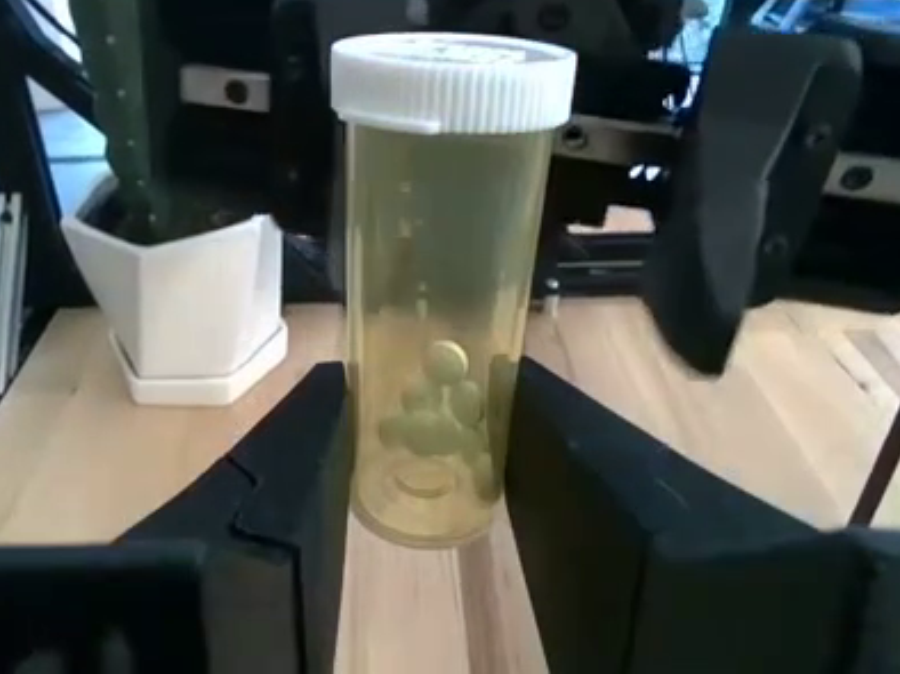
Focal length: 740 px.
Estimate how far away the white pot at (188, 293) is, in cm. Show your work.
Physical size ≈ 12.2 cm
Edge pixels: (101, 310), (279, 310)
Size in the image = 279 - 101 = 178 px
Distance from the camera = focal length · physical size / size in the image = 740 · 12.2 / 178 = 50.7 cm
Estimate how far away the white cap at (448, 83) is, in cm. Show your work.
Physical size ≈ 2.7 cm
Edge pixels: (332, 83), (572, 83)
Size in the image = 572 - 332 = 240 px
Distance from the camera = focal length · physical size / size in the image = 740 · 2.7 / 240 = 8.3 cm
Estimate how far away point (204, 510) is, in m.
0.063
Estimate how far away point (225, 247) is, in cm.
45.6
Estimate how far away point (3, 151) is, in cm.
55.9
